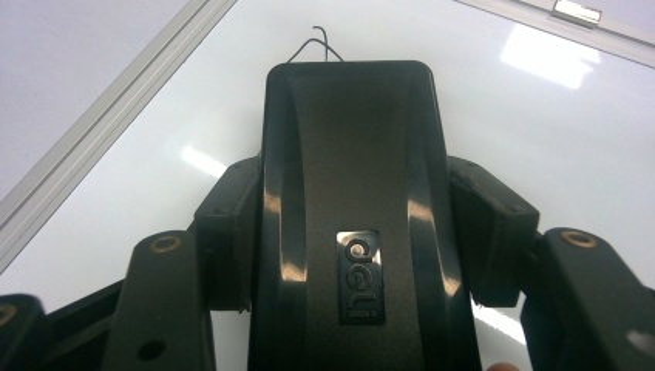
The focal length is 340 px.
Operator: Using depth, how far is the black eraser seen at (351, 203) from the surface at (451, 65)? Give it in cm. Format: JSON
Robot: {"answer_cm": 9.1}
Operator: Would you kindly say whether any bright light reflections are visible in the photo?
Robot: Yes, there are bright reflections on the background surface and on the glossy parts of the held object.
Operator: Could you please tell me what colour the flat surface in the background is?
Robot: The flat surface in the background is white.
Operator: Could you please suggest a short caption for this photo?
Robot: A gripper holds a "deli" branded object above a framed board.
